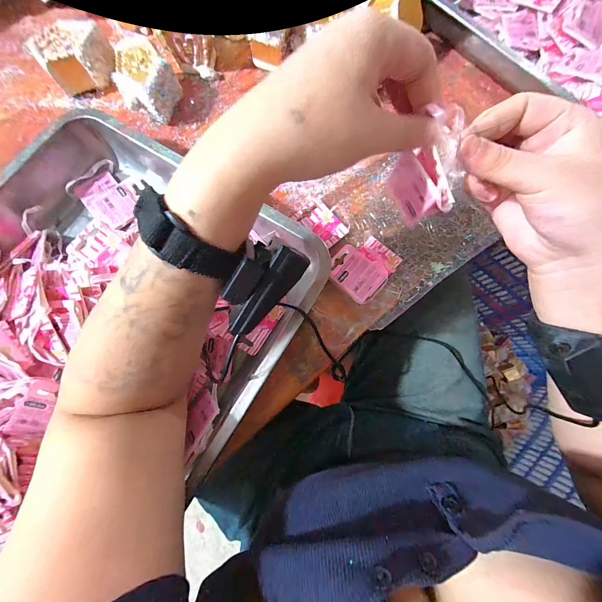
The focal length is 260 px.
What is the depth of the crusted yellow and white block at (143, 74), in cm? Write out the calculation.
Edges: (124, 37), (167, 123)
True span ≈ 12.3 cm
Apparent span = √((167 - 124)² + (123 - 37)²) = 96 px
Depth = focal length · true span / apparent span = 260 · 12.3 / 96 = 33.3 cm
